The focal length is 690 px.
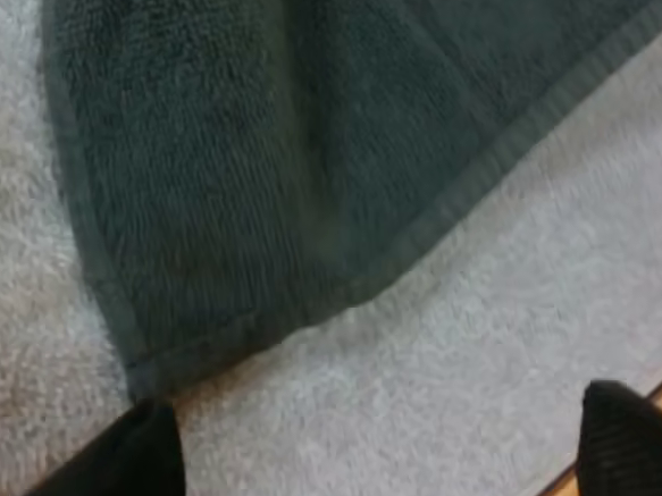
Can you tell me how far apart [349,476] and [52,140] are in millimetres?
131

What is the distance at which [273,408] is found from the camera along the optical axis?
0.206m

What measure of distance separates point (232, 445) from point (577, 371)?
0.461 ft

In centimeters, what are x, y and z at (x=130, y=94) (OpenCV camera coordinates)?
(-5.4, -4.1, 19.0)

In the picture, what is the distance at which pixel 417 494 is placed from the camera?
228 millimetres

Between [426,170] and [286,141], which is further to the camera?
[426,170]

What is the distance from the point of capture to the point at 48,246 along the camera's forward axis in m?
0.181

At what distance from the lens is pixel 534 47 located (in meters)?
0.260

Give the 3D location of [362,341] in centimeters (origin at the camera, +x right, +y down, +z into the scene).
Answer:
(1.0, 3.0, 22.1)

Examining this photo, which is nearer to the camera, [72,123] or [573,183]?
[72,123]

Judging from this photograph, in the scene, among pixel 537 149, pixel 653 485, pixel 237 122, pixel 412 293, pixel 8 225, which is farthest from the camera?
pixel 537 149

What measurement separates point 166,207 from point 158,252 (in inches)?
0.49

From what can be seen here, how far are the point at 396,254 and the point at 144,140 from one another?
87 millimetres

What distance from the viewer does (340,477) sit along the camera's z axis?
0.215 m

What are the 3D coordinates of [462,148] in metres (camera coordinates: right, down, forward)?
(0.046, -0.035, 0.241)

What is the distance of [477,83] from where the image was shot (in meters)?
0.246

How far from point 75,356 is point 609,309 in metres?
0.201

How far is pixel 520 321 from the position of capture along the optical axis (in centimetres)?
25.3

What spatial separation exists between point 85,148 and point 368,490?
0.437 ft

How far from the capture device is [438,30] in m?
0.240

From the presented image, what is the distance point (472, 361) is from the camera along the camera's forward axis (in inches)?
9.52

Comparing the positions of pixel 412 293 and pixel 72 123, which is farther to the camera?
pixel 412 293

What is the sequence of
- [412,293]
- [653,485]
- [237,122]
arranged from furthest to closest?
[412,293] > [237,122] > [653,485]
